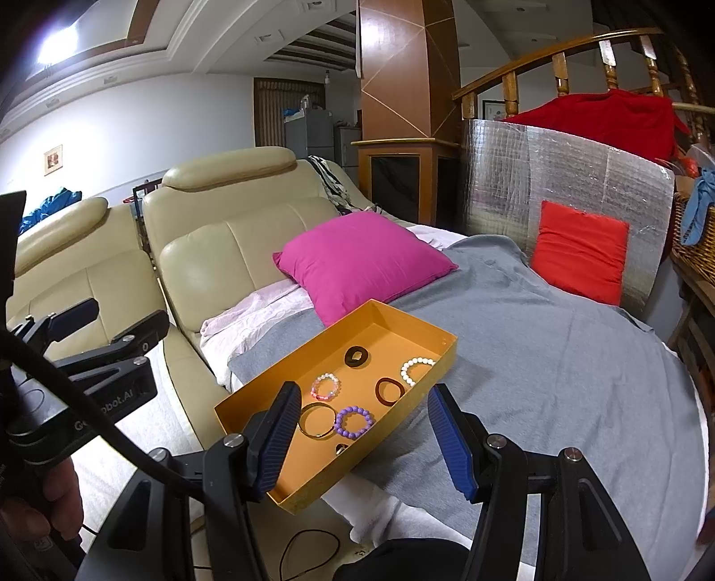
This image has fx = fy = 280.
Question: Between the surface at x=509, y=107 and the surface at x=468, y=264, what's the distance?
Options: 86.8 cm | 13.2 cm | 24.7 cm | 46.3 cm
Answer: 86.8 cm

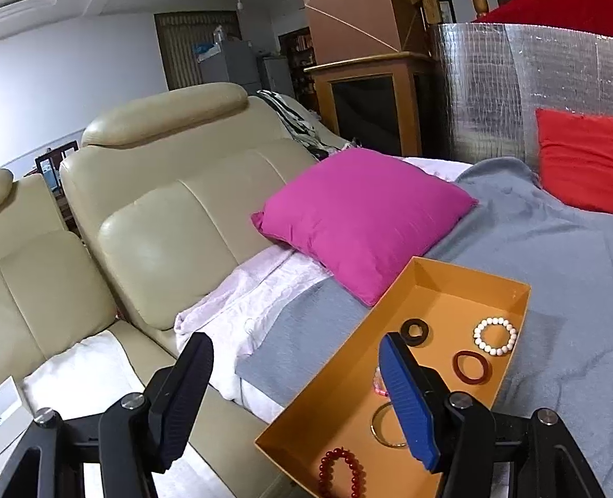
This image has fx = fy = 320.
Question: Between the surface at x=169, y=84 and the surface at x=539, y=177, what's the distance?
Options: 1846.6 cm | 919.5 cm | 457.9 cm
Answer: 457.9 cm

